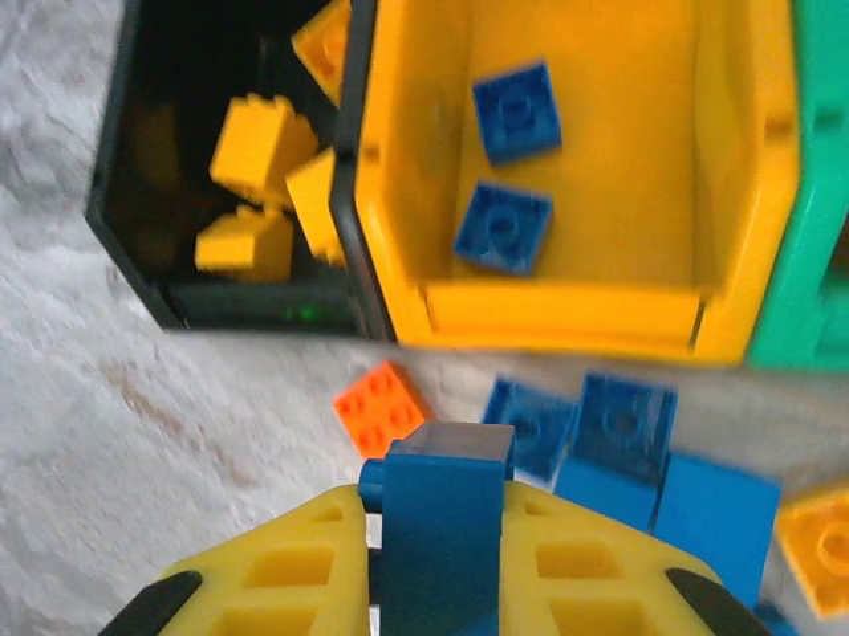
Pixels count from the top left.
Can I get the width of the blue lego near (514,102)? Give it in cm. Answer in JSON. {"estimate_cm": 3.1}
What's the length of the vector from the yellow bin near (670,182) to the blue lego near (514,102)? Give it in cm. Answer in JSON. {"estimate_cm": 7.2}
